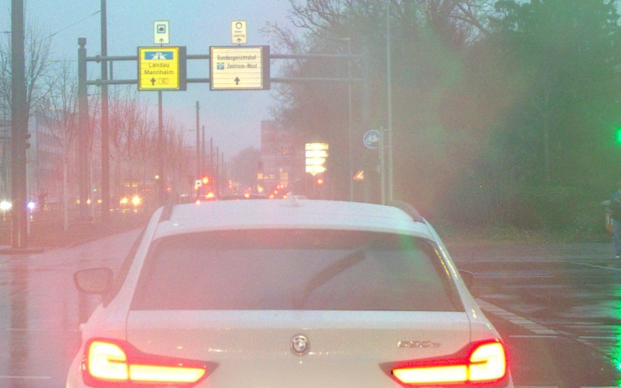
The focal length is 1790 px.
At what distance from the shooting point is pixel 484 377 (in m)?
6.49

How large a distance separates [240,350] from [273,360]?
0.42 feet

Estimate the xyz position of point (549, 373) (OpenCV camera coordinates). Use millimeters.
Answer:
(855, 638, 6436)

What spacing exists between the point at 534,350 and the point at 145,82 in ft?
207

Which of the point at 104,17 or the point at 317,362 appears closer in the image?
the point at 317,362

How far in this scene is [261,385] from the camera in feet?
21.1

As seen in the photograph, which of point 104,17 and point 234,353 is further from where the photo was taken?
point 104,17

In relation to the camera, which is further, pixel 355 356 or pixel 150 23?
pixel 150 23

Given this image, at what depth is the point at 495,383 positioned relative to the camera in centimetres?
649

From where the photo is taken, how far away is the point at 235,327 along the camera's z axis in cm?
647

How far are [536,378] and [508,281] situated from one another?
1.19 feet

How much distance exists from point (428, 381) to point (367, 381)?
232mm

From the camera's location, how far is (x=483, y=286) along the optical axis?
6.52 m

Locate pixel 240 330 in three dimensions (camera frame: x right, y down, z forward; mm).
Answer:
(-253, 490, 6457)

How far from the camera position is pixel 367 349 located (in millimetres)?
6436

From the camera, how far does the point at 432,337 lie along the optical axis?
6478 mm

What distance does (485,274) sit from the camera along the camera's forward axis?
6.54 meters

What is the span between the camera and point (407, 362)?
6.46 meters

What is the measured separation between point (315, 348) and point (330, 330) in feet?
0.29

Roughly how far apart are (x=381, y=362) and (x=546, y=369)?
23.6 inches

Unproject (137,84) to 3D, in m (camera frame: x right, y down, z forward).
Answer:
(-6.68, -4.20, 69.13)
